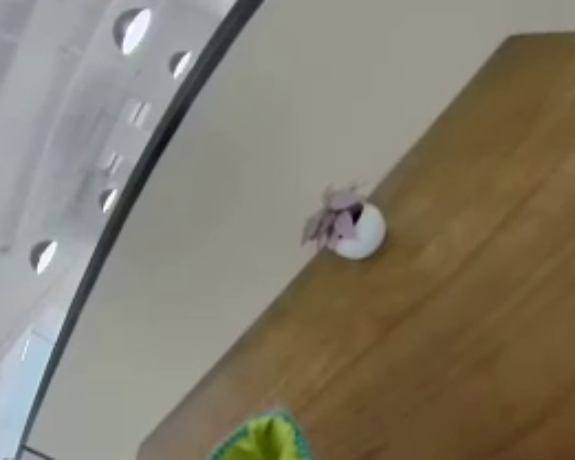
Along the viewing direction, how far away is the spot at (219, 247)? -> 47.4cm
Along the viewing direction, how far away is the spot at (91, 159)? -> 494.6cm
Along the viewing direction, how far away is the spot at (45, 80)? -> 342.7cm
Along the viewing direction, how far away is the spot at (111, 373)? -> 52.1cm
